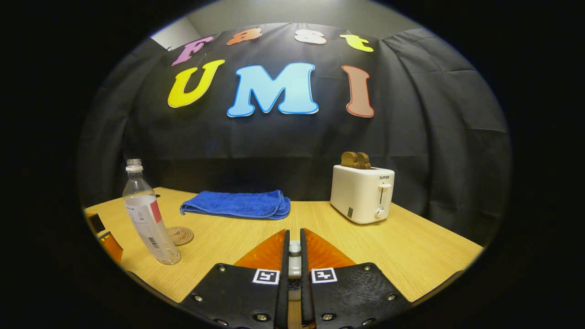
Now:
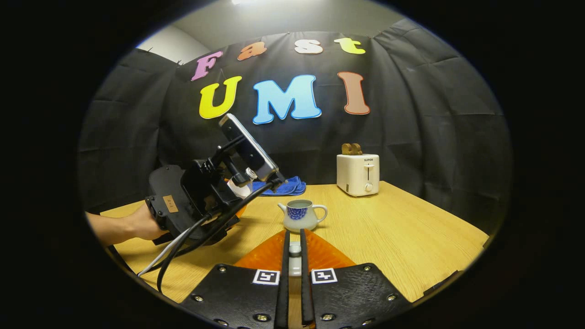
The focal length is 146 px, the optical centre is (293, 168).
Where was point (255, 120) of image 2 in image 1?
[230, 112]
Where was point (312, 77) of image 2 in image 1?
[311, 67]
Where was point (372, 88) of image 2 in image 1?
[378, 89]
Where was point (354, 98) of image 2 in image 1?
[359, 96]
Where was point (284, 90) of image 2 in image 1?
[273, 77]
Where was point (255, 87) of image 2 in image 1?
[238, 72]
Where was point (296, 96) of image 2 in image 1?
[288, 85]
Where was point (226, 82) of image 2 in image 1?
[205, 66]
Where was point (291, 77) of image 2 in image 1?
[285, 64]
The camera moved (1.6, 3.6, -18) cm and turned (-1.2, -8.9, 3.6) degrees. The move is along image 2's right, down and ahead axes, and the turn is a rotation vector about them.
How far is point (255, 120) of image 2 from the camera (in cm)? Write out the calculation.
In image 1: (230, 112)
Lens distortion: too large to triangulate
Depth ≈ 70.0 cm
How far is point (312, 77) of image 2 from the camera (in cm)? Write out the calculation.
In image 1: (311, 67)
Lens distortion: too large to triangulate
Depth ≈ 65.8 cm
